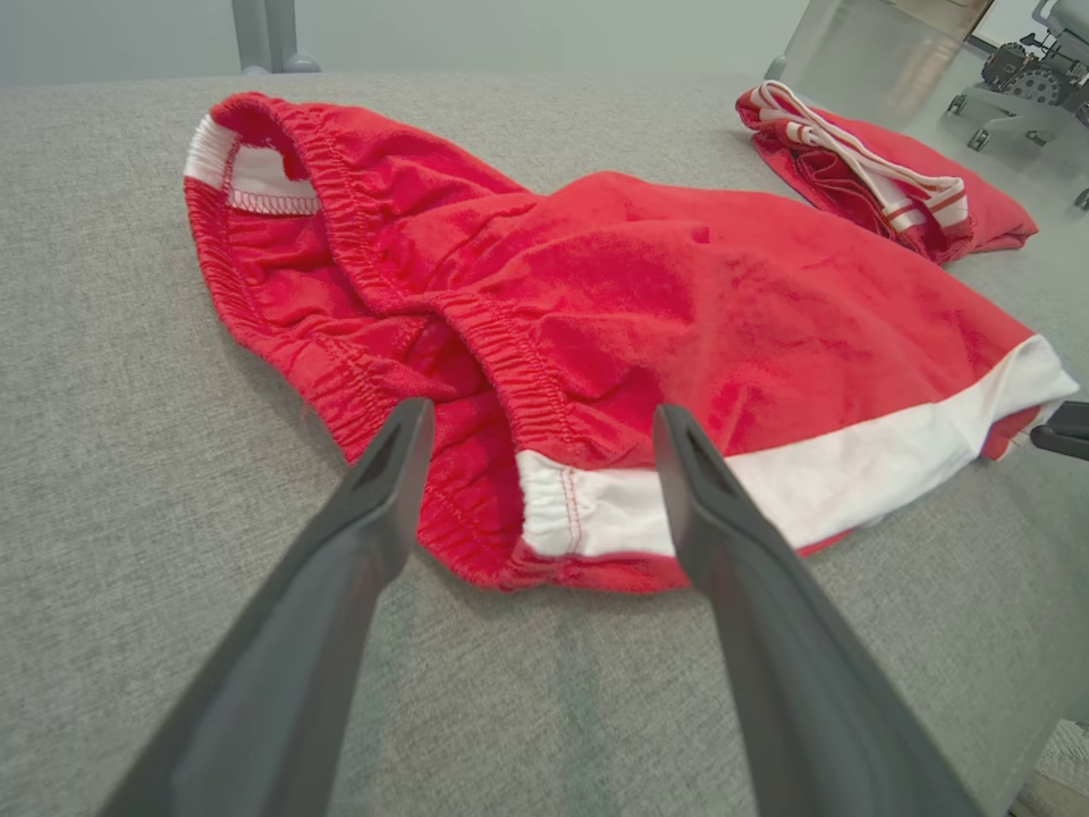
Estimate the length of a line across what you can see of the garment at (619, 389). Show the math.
Real size ≈ 24.3 cm
Edge pixels: (214, 304), (967, 462)
Apparent size = sqrt((967 - 214)^2 + (462 - 304)^2) = 769 px
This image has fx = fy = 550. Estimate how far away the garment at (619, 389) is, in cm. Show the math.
Depth = focal length * real size / apparent size = 550 * 24.3 / 769 = 17.4 cm
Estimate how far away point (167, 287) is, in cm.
17.6
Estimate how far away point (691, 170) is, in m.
0.327
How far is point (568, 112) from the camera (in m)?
0.344
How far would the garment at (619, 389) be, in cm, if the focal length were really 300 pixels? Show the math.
Depth = focal length * real size / apparent size = 300 * 24.3 / 769 = 9.5 cm
